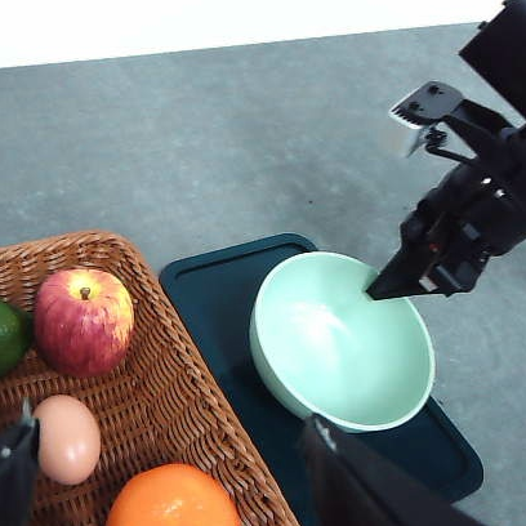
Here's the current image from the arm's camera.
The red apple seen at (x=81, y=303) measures 0.07 m across.
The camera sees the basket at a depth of 0.42 m.
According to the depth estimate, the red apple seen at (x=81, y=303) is 0.39 m from the camera.
